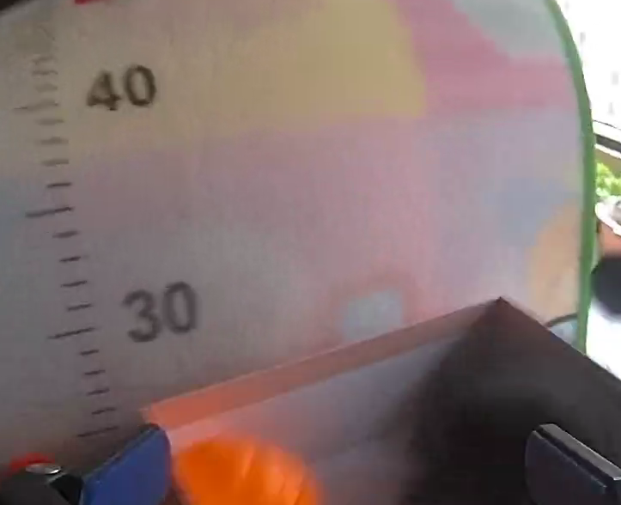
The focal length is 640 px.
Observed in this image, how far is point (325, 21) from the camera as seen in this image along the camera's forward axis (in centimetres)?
30.9

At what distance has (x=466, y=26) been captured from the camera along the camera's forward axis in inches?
13.05

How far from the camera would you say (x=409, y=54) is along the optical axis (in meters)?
0.32

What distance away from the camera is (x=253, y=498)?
0.24m

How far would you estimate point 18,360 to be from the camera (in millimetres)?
247

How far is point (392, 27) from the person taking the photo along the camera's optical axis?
317mm

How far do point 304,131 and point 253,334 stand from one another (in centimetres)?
9.5

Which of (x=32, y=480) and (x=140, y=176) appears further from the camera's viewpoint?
(x=140, y=176)

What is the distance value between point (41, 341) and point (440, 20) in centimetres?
25.4

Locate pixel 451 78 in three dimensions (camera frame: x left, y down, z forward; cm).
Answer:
(-7.2, -9.0, 32.1)

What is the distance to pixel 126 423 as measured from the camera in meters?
0.27

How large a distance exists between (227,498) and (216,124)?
157mm

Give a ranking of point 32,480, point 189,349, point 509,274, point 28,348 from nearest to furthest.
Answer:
point 32,480
point 28,348
point 189,349
point 509,274

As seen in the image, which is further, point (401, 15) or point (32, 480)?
point (401, 15)

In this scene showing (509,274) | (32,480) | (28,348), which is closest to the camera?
(32,480)

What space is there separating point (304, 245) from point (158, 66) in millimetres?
106

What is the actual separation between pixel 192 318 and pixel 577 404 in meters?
0.18

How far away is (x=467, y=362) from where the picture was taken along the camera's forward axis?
1.069 ft

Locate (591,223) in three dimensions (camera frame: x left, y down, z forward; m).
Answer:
(-0.174, -0.019, 0.375)

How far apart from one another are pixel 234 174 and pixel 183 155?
0.02m

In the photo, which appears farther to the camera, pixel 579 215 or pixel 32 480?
pixel 579 215

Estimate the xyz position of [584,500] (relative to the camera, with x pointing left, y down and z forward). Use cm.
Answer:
(-5.2, 4.8, 11.0)

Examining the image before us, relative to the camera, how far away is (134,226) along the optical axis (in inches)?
10.33
